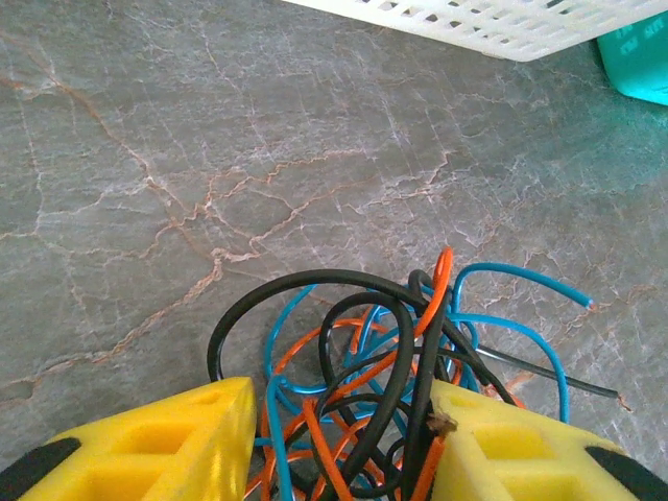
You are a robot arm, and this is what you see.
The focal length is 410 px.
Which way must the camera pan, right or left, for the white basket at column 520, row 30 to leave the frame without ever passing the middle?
left

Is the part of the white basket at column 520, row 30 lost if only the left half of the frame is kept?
yes

